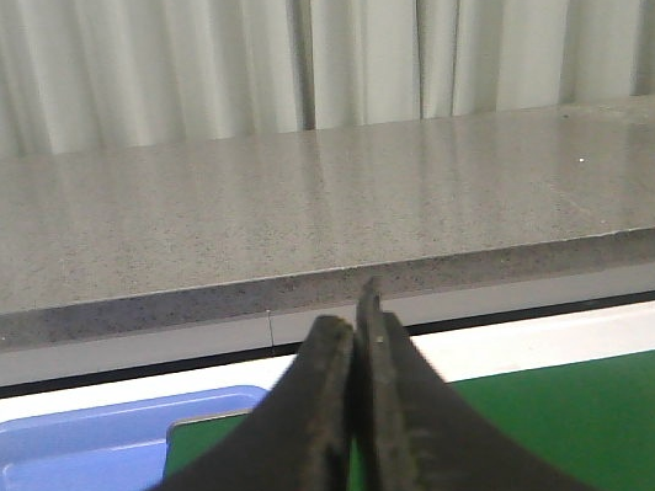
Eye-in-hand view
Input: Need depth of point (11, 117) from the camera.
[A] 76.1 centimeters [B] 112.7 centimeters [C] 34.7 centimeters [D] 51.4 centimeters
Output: B
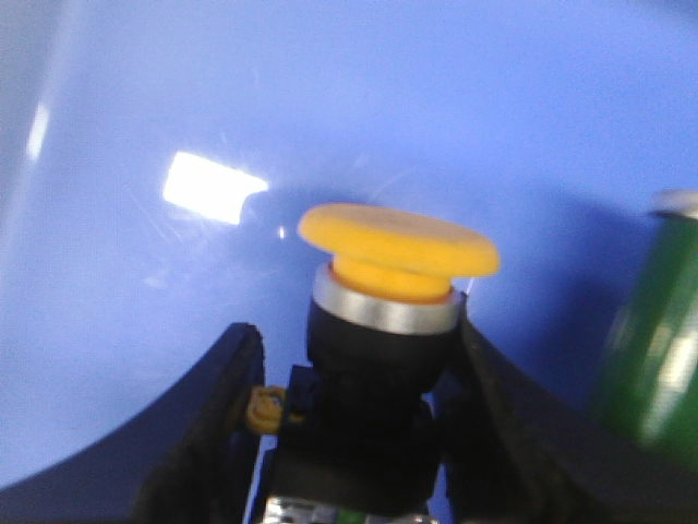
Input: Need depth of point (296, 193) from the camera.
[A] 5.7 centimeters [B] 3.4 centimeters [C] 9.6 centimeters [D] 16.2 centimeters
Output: D
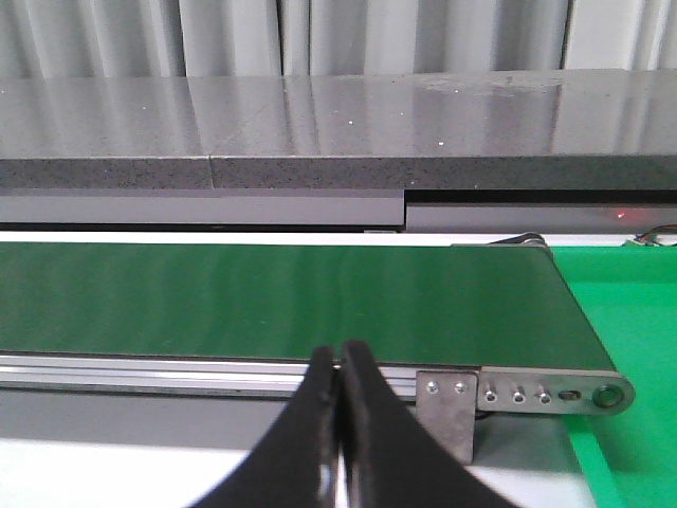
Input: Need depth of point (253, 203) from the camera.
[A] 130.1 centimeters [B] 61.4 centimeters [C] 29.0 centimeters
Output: B
